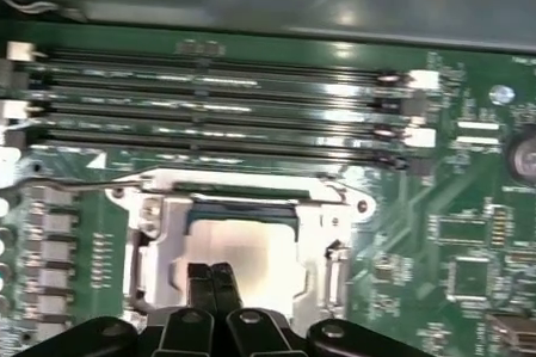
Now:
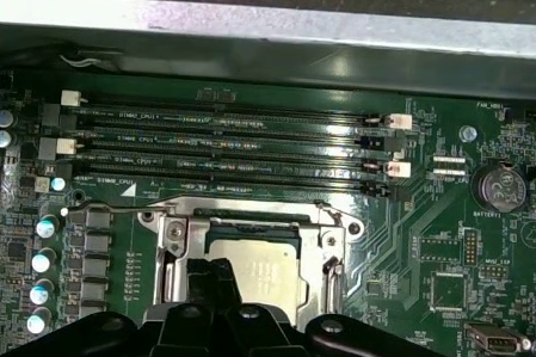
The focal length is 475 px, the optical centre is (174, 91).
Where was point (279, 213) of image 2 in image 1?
[274, 188]
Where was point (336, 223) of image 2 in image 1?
[341, 200]
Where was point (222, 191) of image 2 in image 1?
[206, 162]
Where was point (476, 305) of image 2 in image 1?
[503, 293]
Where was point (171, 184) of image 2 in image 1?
[145, 154]
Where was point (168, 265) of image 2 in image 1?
[142, 248]
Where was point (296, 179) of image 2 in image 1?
[294, 148]
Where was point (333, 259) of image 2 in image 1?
[337, 242]
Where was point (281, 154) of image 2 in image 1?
[276, 119]
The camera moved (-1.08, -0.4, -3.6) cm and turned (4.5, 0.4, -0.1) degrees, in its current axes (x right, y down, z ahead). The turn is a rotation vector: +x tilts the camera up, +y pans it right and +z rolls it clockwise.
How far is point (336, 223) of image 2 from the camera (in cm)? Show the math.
Match in image 1: (341, 200)
Lens distortion: small
Without the rotation = (341, 200) rotated by (-4.5, -0.4, 0.1) degrees = (341, 240)
Parallax in y = 240 − 223 = 17 px
Pixels from centre = 240 − 91 = 149 px
Depth = (focal length × move down − pixels from centre × move ahead) / parallax = (475 × (-0.4) − 149 × (-3.6)) / 17 = (-190 − (-536.4)) / 17 = 346.4 / 17 = 20.4 cm
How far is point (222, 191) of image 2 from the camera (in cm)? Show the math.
Match in image 1: (206, 162)
Lens distortion: small
Without the rotation = (206, 162) rotated by (-4.5, -0.4, 0.1) degrees = (203, 201)
Parallax in x = 203 − 222 = -19 px
Pixels from centre = 203 − 174 = 29 px
Depth = (focal length × move right − pixels from centre × move ahead) / parallax = (475 × (-1.08) − 29 × (-3.6)) / (-19) = (-513 − (-104.4)) / (-19) = -408.6 / (-19) = 21.5 cm
